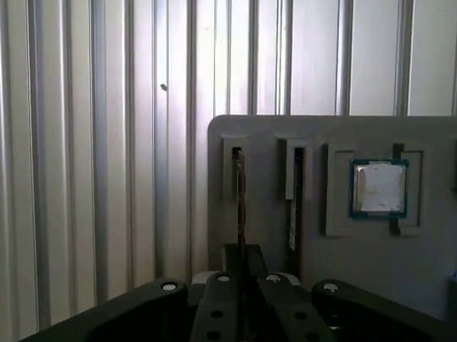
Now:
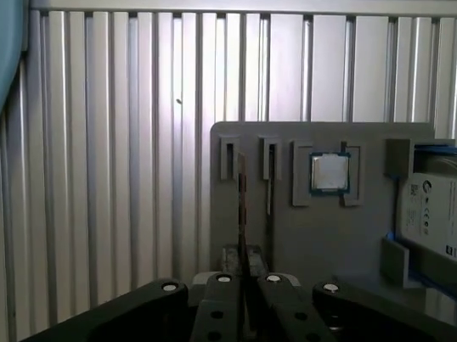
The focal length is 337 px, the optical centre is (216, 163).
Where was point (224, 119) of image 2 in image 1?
[228, 111]
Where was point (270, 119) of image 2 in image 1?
[292, 111]
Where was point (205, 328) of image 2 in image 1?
on the gripper
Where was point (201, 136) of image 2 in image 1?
[195, 132]
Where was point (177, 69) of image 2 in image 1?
[160, 40]
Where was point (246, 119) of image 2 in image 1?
[259, 111]
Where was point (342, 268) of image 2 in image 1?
hidden
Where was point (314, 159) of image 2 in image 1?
[358, 169]
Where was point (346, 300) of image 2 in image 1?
on the gripper
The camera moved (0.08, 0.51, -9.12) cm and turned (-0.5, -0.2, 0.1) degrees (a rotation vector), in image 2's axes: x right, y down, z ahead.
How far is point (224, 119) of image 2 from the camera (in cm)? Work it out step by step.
In image 1: (228, 111)
Lens distortion: small
Without the rotation = (228, 111) rotated by (0.5, 0.2, -0.1) degrees = (229, 108)
Disparity in y = 108 - 119 = -11 px
Pixels from centre = 108 - 163 = -55 px
Depth = (focal length * move down - pixels from centre * move ahead) / disparity = (337 * 0.51 - (-55) * (-9.12)) / (-11) = (171.87 - 501.6) / (-11) = -329.73 / (-11) = 30.0 cm
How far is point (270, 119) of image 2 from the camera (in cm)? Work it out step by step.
In image 1: (292, 111)
Lens distortion: small
Without the rotation = (292, 111) rotated by (0.5, 0.2, -0.1) degrees = (293, 108)
Disparity in x = 293 - 270 = 23 px
Pixels from centre = 293 - 216 = 77 px
Depth = (focal length * move right - pixels from centre * move ahead) / disparity = (337 * 0.08 - 77 * (-9.12)) / 23 = (26.96 - (-702.24)) / 23 = 729.2 / 23 = 31.7 cm
